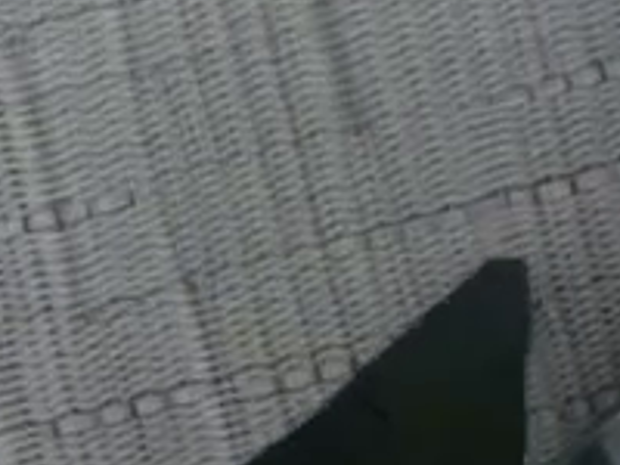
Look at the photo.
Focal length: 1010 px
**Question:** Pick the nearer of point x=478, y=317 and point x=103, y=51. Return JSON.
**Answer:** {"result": "point x=478, y=317"}

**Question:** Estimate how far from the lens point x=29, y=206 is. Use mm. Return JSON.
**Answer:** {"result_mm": 120}

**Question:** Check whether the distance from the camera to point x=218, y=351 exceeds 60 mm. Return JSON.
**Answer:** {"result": true}

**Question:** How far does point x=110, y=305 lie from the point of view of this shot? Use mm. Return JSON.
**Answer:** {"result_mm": 120}

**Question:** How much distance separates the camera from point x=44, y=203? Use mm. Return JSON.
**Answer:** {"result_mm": 119}

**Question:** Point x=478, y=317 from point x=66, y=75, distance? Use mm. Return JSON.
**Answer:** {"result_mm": 56}

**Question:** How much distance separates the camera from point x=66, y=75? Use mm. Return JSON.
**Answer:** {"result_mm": 117}

